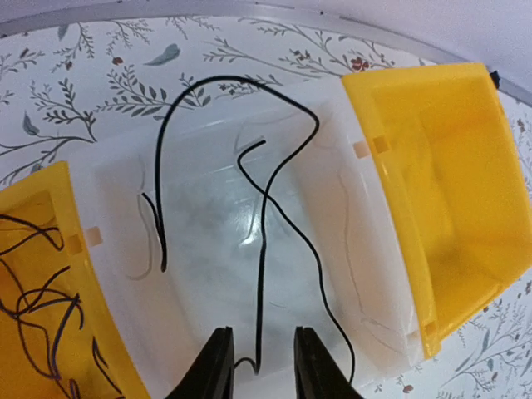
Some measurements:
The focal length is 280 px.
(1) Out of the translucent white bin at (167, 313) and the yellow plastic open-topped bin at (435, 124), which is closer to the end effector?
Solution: The translucent white bin.
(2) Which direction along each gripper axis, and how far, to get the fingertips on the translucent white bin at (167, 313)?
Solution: Left by 62 mm / down by 51 mm / forward by 53 mm.
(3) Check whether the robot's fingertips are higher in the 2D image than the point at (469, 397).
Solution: Yes.
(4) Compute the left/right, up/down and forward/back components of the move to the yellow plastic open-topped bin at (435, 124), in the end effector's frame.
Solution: Right by 134 mm / up by 56 mm / forward by 134 mm.
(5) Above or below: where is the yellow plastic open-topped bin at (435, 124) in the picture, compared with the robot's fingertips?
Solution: Above.
